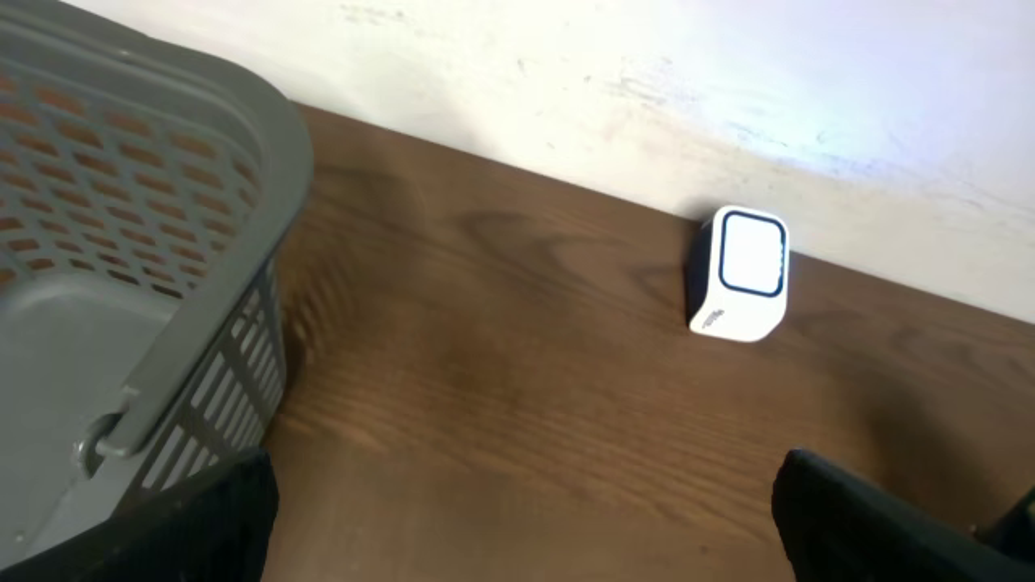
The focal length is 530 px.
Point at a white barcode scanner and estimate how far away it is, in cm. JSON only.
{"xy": [741, 243], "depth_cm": 53.8}
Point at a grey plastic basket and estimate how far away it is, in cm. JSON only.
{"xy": [156, 152], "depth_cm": 31.2}
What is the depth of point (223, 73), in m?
0.271
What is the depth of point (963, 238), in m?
0.591
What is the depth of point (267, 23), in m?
0.537
